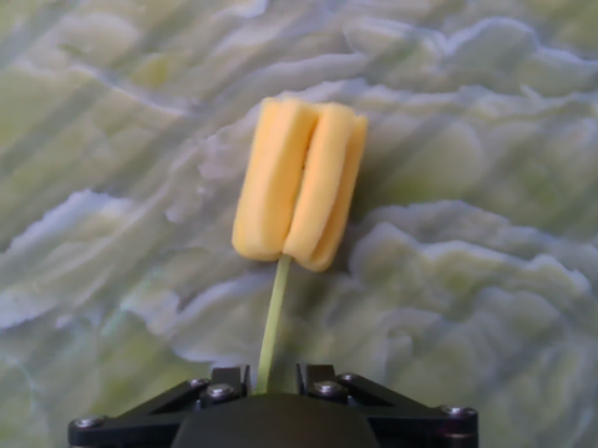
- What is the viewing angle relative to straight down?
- About 6 degrees.
